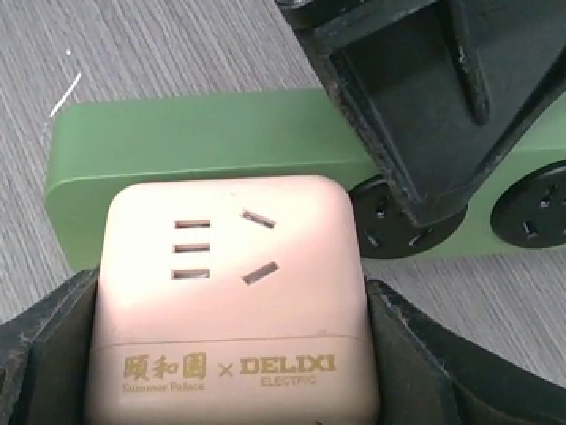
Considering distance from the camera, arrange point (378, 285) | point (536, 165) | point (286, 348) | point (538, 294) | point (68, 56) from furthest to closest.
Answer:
1. point (68, 56)
2. point (538, 294)
3. point (536, 165)
4. point (378, 285)
5. point (286, 348)

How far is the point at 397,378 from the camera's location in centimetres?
11.6

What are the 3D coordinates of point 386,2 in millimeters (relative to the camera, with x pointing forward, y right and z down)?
(89, 15, -30)

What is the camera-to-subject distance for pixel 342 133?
15.5 cm

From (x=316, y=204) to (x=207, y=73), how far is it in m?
0.16

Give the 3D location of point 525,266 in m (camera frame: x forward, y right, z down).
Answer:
(0.252, 0.097, 0.022)

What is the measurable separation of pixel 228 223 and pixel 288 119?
38 mm

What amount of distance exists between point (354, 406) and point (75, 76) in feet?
0.71

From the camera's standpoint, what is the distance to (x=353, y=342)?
4.68 inches

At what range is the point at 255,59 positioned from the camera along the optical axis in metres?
0.28

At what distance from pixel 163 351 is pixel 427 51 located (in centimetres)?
7.4

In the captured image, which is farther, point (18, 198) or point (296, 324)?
point (18, 198)

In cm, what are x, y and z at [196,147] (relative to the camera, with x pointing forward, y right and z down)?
(15.0, -2.1, -1.6)

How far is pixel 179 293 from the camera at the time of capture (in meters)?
0.12

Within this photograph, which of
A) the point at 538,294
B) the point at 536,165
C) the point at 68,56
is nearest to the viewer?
the point at 536,165

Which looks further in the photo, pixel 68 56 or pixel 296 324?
pixel 68 56

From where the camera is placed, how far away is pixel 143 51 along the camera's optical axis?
0.28 meters

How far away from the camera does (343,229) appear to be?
13.2 centimetres

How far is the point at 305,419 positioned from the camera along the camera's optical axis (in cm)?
11.3

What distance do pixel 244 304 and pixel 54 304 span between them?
0.04m

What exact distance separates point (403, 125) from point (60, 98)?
192 millimetres

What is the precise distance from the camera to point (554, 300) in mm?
248

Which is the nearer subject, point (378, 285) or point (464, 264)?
point (378, 285)
